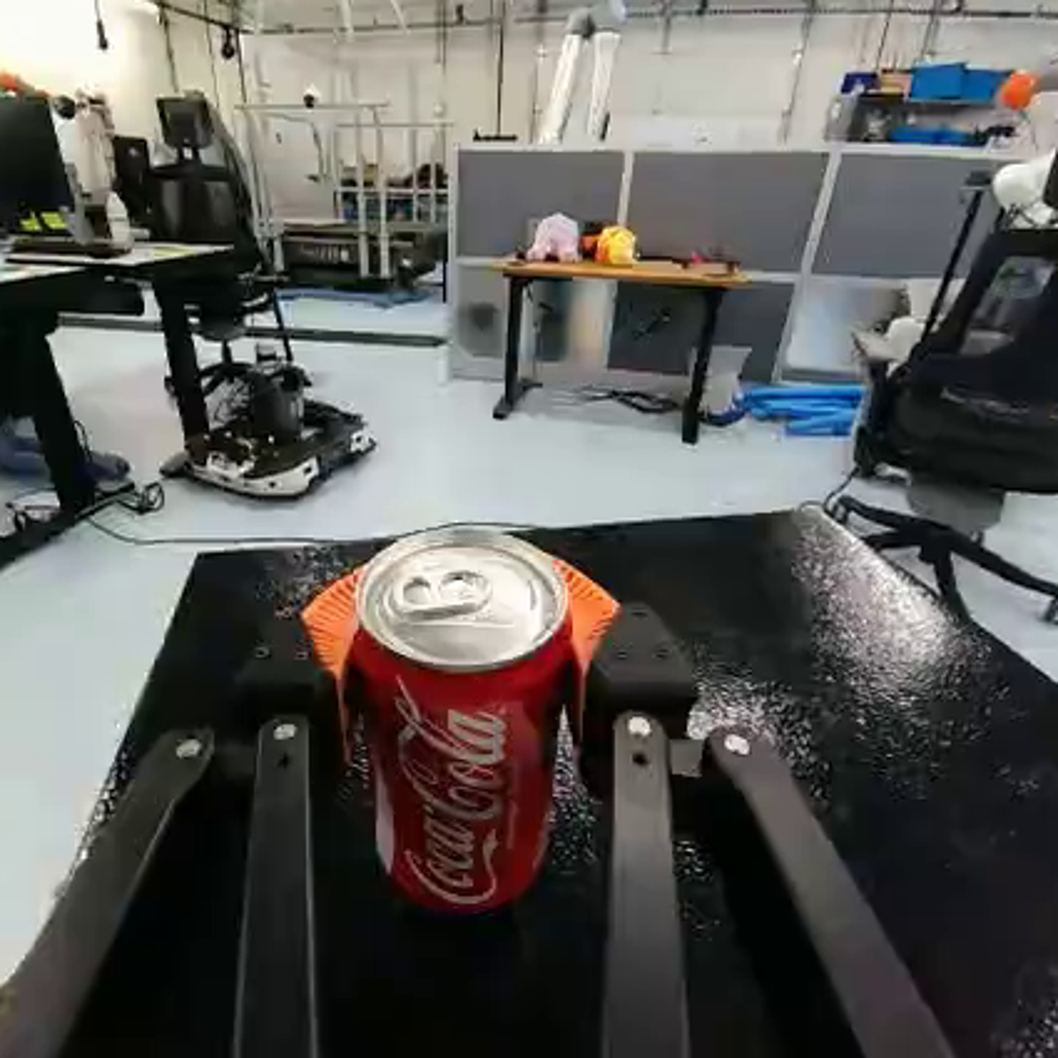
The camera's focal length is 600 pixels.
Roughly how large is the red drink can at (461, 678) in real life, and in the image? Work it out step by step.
True size ≈ 11.9 cm
Edge pixels: (461, 529), (461, 912)
Size in pixels = 912 − 529 = 383 px
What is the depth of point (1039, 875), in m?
0.220
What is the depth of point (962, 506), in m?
1.648
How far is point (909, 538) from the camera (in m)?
1.711
